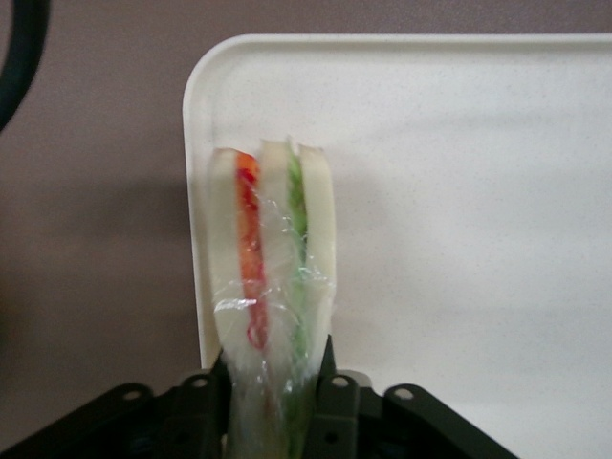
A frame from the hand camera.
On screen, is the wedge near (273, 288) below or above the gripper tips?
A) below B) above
B)
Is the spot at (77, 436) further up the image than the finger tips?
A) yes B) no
B)
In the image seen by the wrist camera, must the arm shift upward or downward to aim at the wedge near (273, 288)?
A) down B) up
B)
